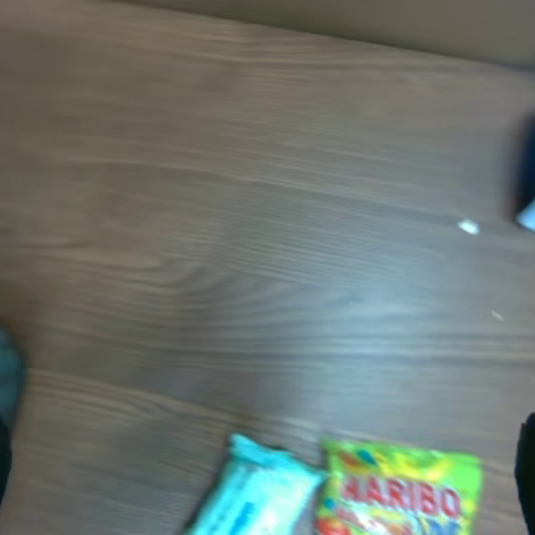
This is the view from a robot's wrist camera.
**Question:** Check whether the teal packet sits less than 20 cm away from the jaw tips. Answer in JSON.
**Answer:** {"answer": false}

